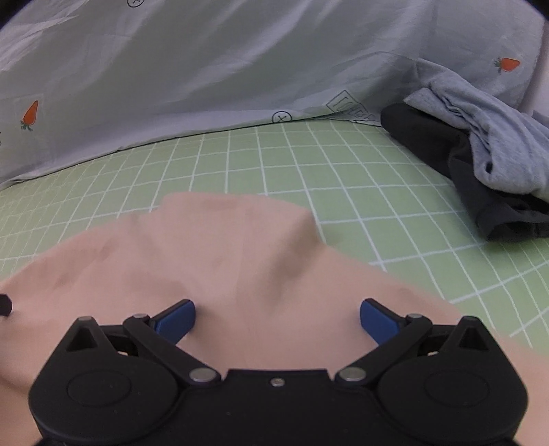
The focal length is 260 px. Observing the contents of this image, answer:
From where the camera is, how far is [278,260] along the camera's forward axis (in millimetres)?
167

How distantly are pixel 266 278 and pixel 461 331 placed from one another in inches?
4.61

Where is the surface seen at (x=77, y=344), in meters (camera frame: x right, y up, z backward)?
(-0.072, -0.037, -0.063)

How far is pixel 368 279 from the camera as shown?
16.5cm

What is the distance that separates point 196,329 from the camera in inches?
5.39

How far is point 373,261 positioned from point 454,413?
15.1cm

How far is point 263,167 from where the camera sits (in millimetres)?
270

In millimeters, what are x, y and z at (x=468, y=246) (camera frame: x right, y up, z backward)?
(174, -6, -190)

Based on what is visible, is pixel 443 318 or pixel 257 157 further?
pixel 257 157

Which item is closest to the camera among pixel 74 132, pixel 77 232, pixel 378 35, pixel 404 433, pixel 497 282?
pixel 404 433

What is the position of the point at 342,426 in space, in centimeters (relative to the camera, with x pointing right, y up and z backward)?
(1.3, -3.9, -4.1)

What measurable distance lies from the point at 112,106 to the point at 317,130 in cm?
31.7

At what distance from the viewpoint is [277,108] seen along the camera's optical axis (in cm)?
34.2

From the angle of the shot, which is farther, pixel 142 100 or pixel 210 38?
pixel 142 100

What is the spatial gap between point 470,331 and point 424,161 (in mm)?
279

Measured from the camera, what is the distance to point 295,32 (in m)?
0.253

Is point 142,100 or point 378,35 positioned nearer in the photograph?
point 378,35

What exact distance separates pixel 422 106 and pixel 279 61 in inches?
7.70

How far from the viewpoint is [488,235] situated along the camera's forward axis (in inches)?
6.41

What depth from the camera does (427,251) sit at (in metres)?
0.188

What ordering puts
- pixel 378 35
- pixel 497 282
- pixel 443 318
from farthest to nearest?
pixel 378 35
pixel 497 282
pixel 443 318

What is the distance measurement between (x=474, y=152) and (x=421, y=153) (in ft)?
0.333

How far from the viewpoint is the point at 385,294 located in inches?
6.10
